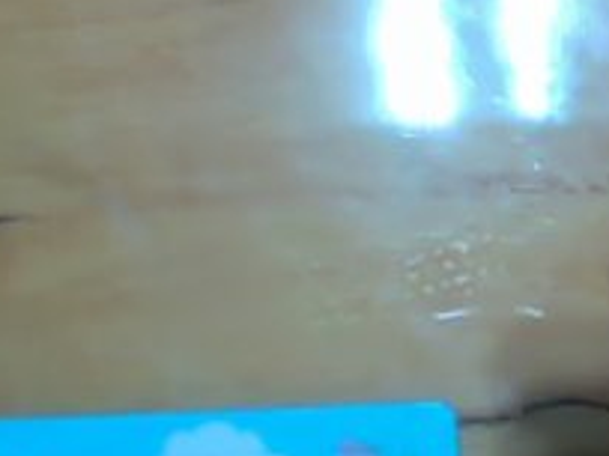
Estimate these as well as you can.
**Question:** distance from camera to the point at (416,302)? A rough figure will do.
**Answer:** 34 centimetres

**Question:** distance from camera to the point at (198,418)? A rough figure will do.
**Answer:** 35 centimetres

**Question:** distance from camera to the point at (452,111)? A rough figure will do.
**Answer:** 34 centimetres

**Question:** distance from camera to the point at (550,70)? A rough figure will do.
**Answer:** 33 centimetres

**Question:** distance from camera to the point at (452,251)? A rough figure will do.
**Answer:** 34 centimetres

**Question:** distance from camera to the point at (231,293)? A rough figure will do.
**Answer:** 35 centimetres

